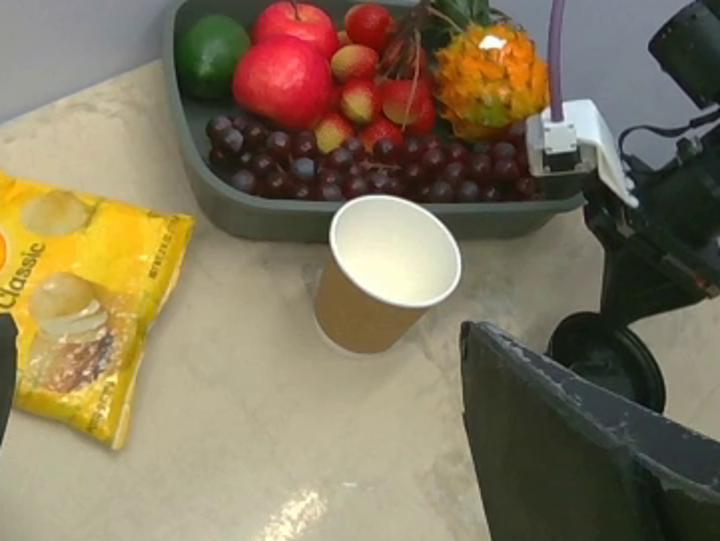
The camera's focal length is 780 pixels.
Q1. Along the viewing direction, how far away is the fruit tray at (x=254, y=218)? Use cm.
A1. 55.4 cm

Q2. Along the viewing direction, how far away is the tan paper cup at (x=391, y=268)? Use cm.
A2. 50.3 cm

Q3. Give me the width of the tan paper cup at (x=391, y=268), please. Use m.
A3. 0.107 m

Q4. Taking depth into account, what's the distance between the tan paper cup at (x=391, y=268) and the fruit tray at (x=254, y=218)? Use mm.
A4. 109 mm

